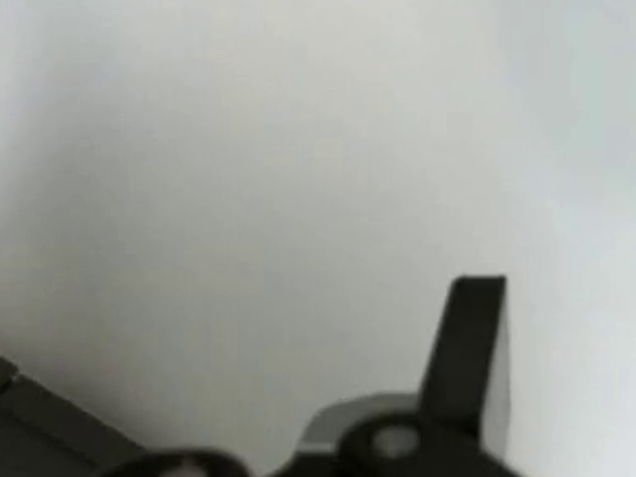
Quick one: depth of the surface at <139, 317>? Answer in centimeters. around 61.4 cm
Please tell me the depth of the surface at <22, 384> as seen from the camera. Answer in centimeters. around 60.5 cm
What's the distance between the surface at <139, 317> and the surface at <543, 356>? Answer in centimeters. around 19.4 cm
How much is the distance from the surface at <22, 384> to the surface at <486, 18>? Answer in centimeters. around 27.3 cm
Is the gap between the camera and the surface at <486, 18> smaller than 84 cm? yep
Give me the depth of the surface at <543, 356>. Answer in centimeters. around 57.1 cm
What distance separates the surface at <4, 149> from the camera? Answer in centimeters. around 60.3 cm
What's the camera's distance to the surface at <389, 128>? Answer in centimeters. around 55.4 cm
